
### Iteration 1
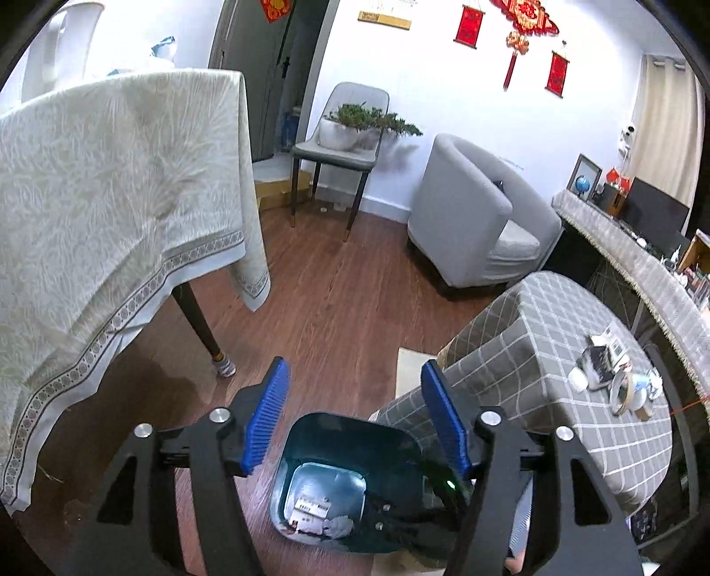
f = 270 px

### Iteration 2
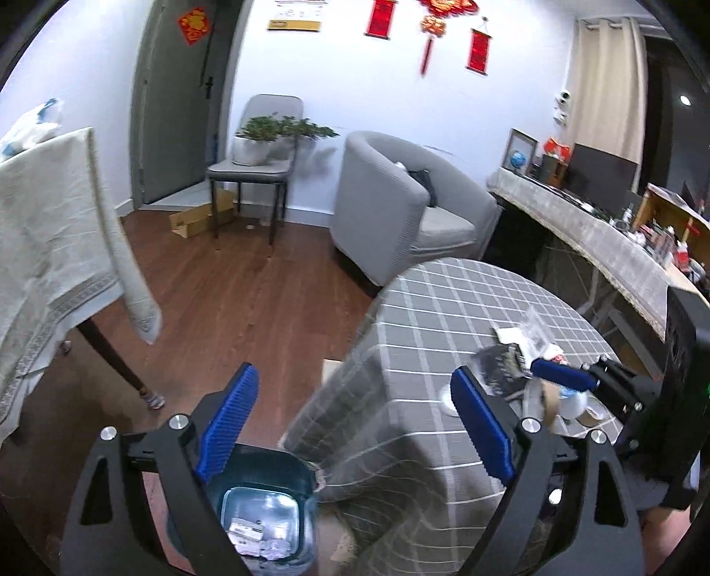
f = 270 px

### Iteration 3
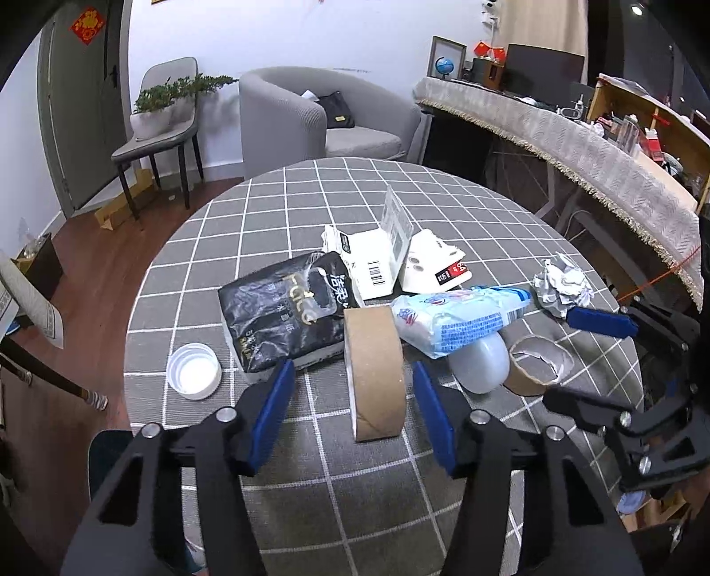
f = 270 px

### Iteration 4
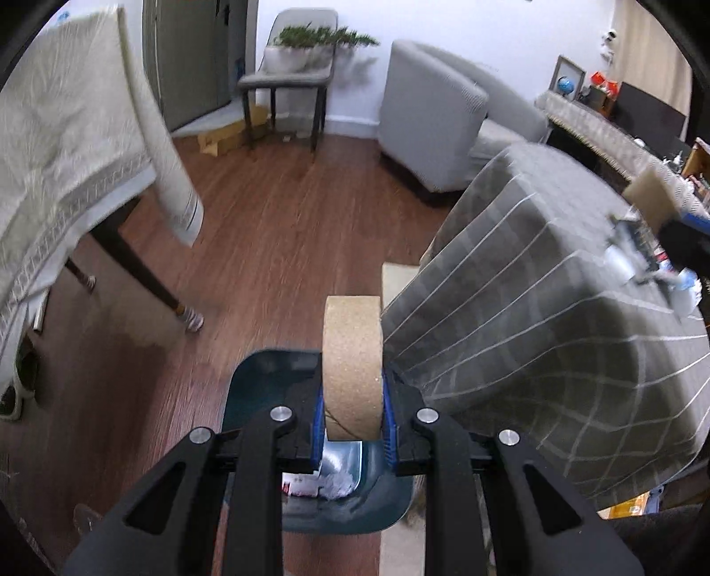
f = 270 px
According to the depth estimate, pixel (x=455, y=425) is seven centimetres from the camera.
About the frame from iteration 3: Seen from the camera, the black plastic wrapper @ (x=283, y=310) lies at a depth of thirteen centimetres.
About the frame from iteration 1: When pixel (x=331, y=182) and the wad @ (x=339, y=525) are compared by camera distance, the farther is pixel (x=331, y=182).
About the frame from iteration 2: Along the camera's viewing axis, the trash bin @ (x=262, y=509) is forty-six centimetres out.
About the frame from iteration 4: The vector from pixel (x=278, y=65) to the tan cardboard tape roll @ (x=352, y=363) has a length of one hundred thirty-five centimetres.
